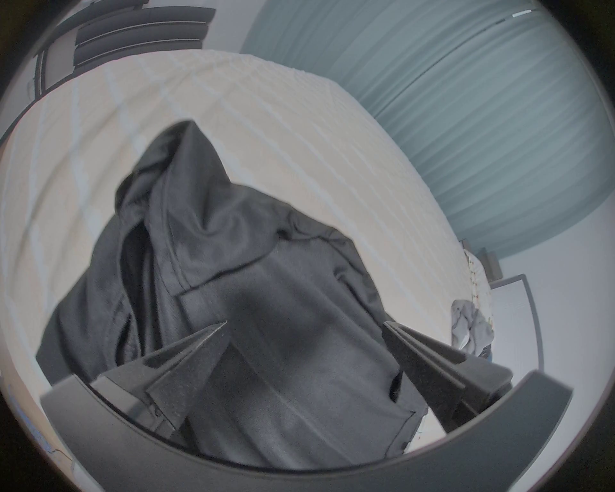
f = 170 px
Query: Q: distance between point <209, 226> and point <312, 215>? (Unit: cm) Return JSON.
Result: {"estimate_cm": 12.1}
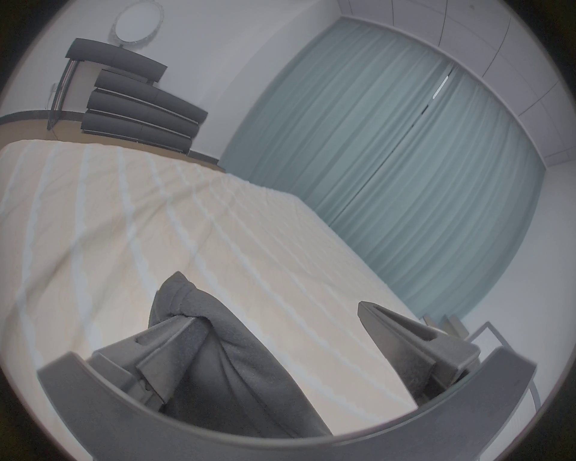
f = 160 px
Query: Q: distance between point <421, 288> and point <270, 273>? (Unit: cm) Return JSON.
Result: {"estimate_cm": 148.5}
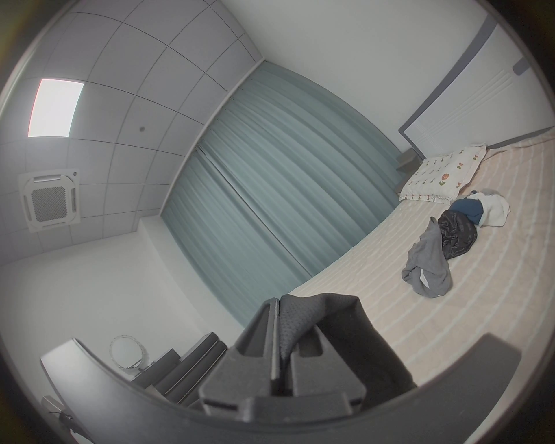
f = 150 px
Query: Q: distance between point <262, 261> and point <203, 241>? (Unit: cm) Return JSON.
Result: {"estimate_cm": 105.1}
